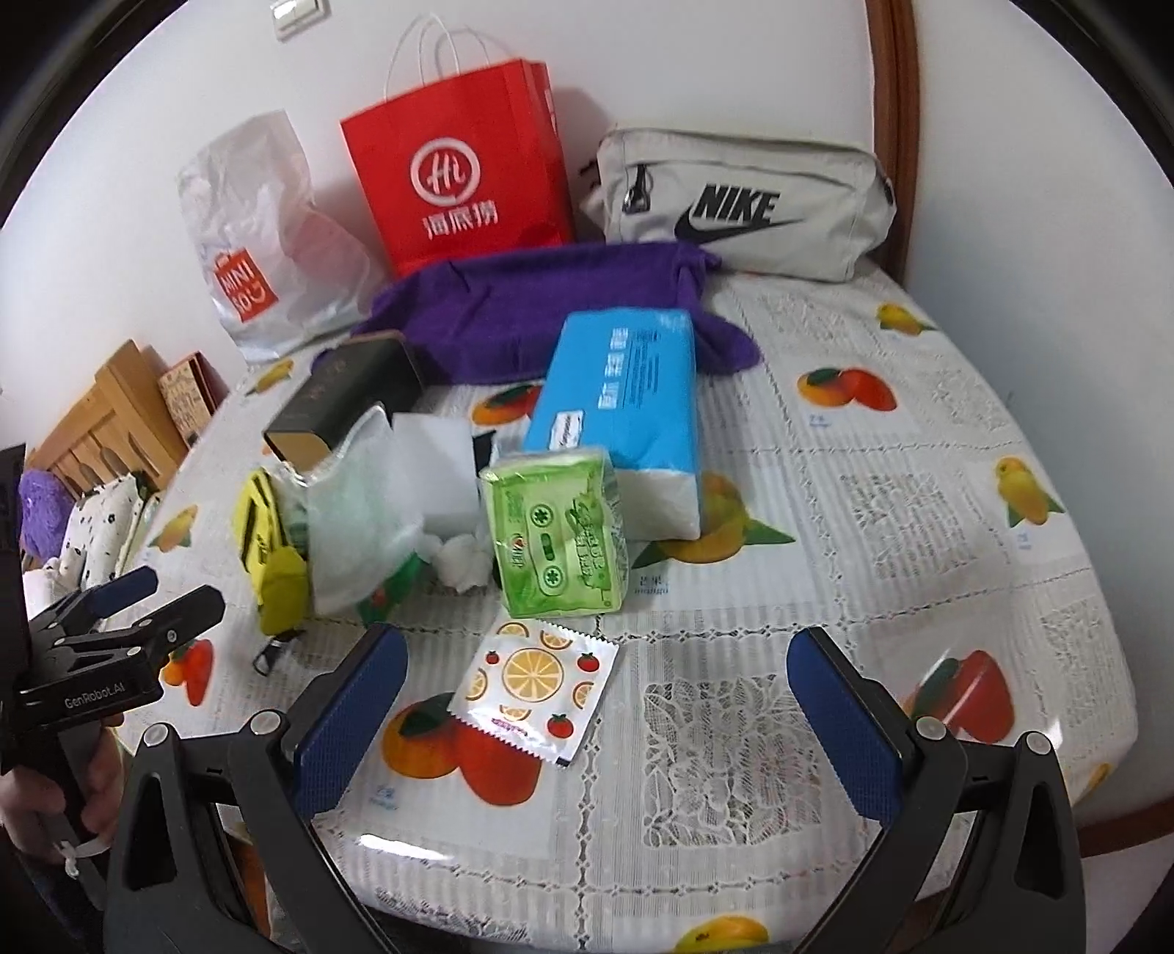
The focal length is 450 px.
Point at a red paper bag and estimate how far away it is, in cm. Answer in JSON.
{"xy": [458, 164], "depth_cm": 38.4}
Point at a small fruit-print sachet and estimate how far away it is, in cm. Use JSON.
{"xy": [532, 687], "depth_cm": 19.6}
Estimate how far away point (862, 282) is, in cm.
42.2
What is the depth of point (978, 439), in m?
0.25
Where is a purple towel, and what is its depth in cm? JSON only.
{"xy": [486, 319], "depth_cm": 42.7}
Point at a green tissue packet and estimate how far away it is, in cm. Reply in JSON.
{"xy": [556, 525], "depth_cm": 18.6}
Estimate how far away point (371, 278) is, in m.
0.49
